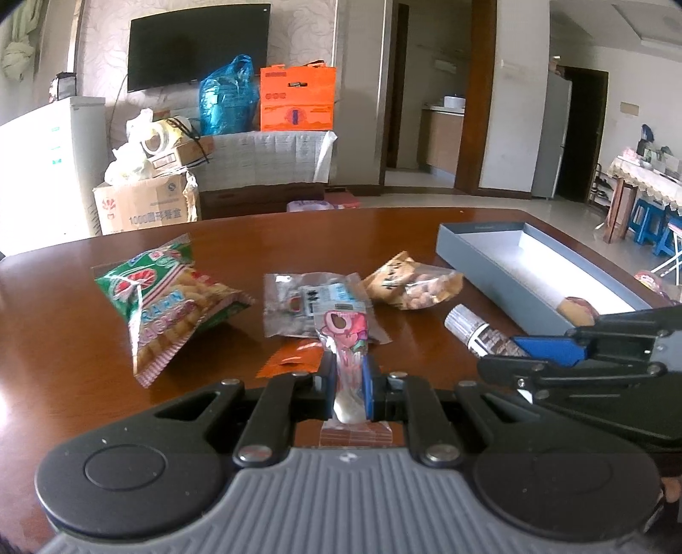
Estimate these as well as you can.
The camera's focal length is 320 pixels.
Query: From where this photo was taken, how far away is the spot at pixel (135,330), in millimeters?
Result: 191 mm
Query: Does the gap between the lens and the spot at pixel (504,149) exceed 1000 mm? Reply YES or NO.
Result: YES
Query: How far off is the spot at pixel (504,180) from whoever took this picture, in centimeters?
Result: 270.7 cm
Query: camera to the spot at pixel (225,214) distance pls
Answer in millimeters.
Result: 1693 mm
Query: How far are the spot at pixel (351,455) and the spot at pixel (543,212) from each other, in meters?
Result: 3.201 m
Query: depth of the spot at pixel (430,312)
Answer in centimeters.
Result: 29.6 cm
